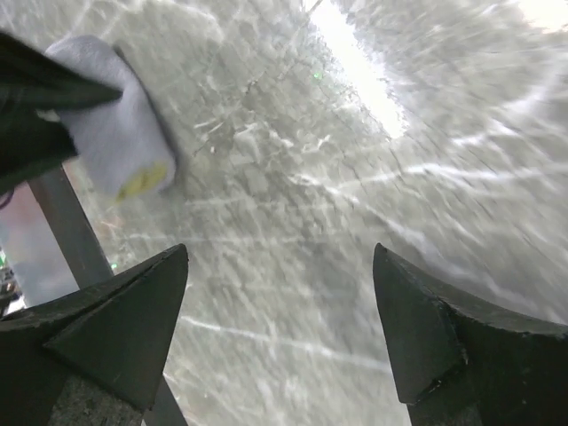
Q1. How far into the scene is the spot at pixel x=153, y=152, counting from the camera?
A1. ~24 centimetres

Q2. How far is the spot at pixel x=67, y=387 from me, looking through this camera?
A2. ~7 centimetres

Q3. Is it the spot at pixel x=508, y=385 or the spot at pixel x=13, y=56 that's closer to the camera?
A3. the spot at pixel x=508, y=385

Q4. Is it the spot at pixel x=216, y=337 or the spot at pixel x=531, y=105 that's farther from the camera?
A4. the spot at pixel x=216, y=337

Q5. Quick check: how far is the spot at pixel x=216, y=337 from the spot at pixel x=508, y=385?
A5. ~27 centimetres

